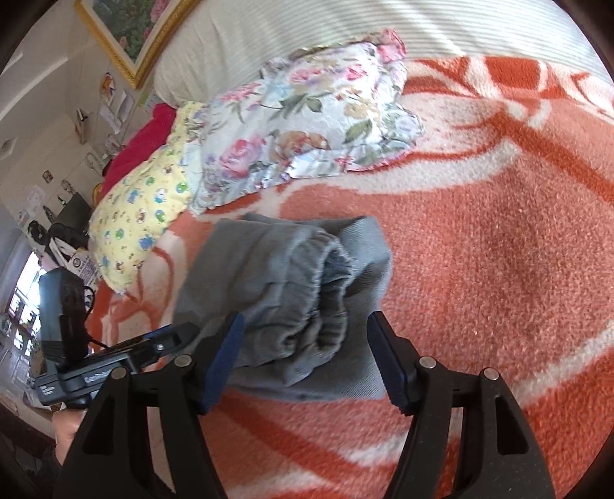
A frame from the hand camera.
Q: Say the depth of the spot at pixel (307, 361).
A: About 13.1 cm.
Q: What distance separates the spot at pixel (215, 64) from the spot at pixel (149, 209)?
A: About 37.4 cm.
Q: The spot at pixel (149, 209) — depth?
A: About 42.2 cm.
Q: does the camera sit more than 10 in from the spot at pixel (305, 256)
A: No.
